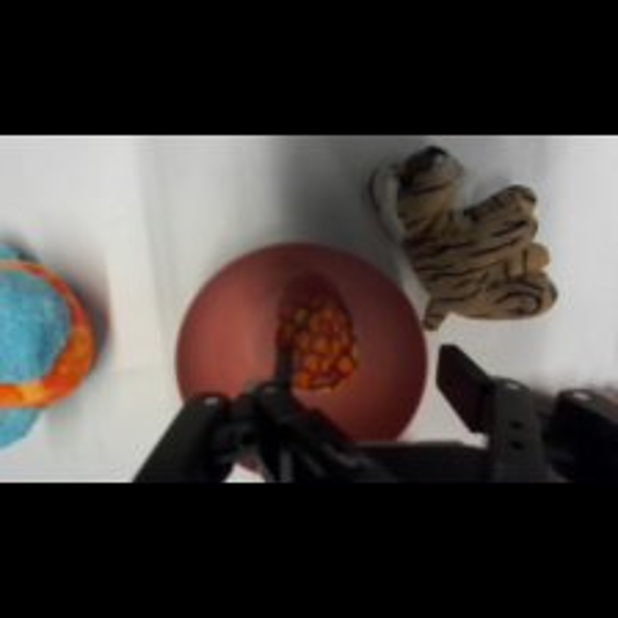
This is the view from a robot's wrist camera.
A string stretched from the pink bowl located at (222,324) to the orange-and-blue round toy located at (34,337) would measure 4.6 inches.
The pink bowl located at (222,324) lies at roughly 10.3 inches from the camera.
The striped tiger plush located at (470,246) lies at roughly 8.4 inches from the camera.
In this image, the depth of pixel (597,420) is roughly 4.0 inches.
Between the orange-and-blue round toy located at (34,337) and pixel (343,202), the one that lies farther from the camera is pixel (343,202).
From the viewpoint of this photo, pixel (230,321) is 10.5 inches away.
